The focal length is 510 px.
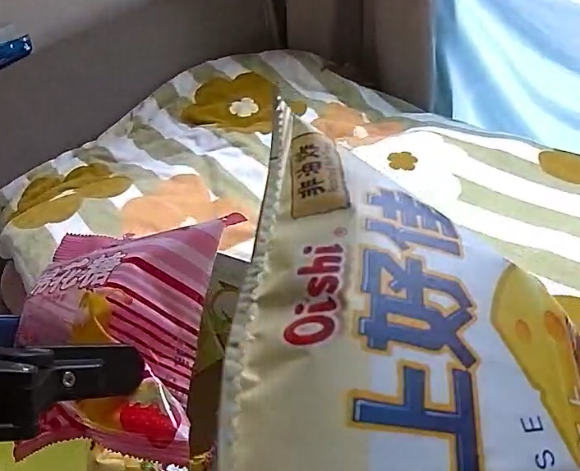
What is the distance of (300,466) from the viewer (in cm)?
6.8

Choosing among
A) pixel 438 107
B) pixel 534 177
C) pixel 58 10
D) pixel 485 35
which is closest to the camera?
pixel 534 177

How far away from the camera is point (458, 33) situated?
53.96 inches

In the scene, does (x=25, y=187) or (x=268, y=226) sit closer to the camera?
(x=268, y=226)

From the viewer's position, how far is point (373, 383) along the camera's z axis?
0.08m

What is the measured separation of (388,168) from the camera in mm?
1050

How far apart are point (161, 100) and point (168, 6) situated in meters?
0.30

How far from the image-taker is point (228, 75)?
1371 millimetres

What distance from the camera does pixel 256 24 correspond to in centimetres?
153.6

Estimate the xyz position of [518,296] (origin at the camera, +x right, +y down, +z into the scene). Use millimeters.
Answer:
(48, 12, 98)

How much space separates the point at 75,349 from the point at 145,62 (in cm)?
131.1

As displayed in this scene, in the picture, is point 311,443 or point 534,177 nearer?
point 311,443

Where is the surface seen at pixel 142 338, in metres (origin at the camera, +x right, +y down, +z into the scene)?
(-0.060, 0.038, 0.193)

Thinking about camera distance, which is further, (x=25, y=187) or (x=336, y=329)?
(x=25, y=187)

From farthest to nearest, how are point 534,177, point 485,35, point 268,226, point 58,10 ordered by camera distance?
point 485,35 → point 58,10 → point 534,177 → point 268,226

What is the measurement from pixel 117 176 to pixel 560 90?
1152mm

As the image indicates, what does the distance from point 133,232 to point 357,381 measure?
861mm

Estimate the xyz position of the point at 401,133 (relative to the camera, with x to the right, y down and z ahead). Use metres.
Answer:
(0.254, -0.247, 1.170)

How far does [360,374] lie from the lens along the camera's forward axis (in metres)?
0.08

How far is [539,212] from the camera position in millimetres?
876

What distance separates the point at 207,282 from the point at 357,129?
3.653 ft

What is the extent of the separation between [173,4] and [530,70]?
3.408 feet

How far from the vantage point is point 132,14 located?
1.27 metres
